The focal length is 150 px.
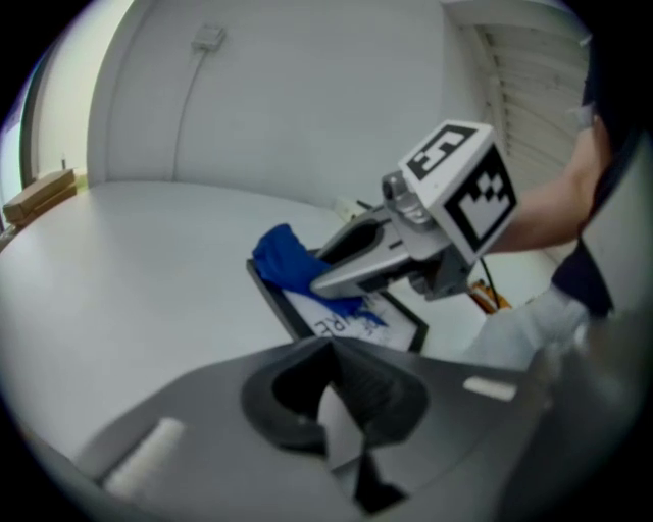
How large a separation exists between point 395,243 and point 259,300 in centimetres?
13.6

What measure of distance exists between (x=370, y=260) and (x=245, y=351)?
0.403ft

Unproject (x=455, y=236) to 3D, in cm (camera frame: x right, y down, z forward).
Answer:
(7.8, -1.5, 7.7)

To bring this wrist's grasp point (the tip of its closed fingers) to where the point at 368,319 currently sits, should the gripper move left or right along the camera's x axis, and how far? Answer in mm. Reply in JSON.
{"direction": "right", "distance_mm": 39}

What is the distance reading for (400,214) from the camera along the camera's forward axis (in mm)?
120

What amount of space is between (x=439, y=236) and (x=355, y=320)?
11.4 centimetres

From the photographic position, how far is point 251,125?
0.377 meters

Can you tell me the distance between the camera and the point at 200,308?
0.366ft

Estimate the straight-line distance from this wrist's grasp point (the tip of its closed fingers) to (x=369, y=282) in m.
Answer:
0.048

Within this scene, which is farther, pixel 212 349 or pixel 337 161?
pixel 337 161

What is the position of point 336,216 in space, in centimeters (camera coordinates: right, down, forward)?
(3.2, -16.1, 54.2)

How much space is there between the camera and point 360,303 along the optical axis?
0.542ft

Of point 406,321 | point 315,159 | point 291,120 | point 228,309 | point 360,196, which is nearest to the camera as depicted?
point 228,309

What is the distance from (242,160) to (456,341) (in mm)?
730

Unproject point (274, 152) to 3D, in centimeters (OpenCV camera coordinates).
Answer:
(-18.4, -38.4, 46.1)

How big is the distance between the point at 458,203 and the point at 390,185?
0.068 m

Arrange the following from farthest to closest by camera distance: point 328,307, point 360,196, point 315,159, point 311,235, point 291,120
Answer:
point 360,196, point 315,159, point 291,120, point 311,235, point 328,307

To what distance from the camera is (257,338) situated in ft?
0.369

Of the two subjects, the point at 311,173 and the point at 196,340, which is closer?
the point at 196,340

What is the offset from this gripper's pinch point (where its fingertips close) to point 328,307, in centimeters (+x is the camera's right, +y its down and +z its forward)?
(-0.7, -0.4, 5.1)

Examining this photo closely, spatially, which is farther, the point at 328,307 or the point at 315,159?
the point at 315,159

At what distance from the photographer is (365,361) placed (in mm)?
68

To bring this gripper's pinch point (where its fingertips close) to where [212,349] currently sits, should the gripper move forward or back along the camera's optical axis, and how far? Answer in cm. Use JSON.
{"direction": "back", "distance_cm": 1.9}

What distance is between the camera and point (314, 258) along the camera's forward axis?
0.164 meters

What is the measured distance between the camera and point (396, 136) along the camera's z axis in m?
0.602

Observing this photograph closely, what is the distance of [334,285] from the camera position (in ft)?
0.459

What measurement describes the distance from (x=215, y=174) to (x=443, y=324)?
734 mm
